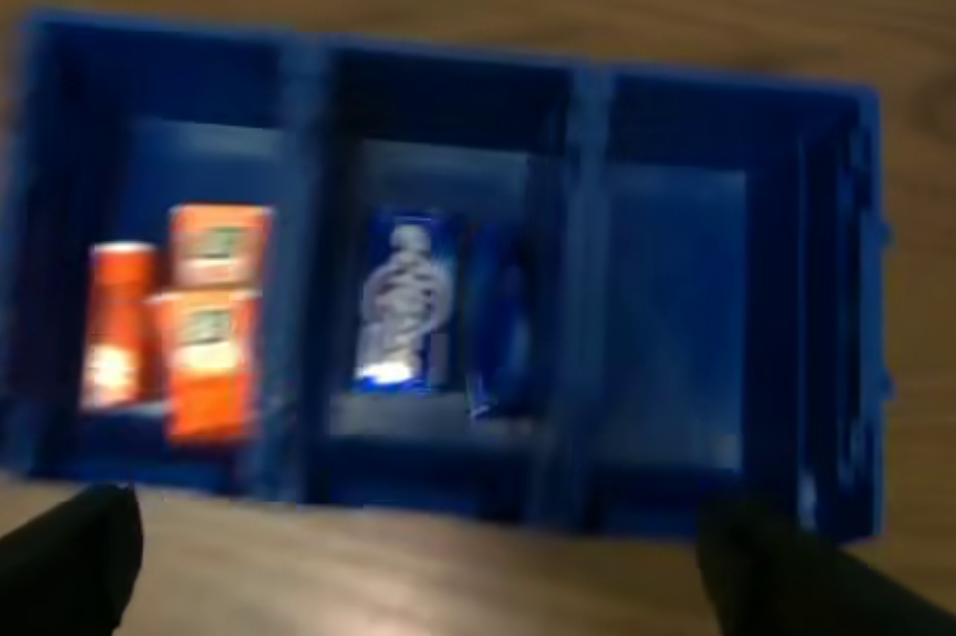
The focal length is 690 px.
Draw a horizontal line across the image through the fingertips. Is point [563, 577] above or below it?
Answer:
below
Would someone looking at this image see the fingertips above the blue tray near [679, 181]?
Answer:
no
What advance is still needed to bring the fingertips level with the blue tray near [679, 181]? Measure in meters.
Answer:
0.225 meters
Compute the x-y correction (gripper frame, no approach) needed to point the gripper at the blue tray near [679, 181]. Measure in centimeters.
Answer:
11.0 centimeters to the right, 3.4 centimeters down
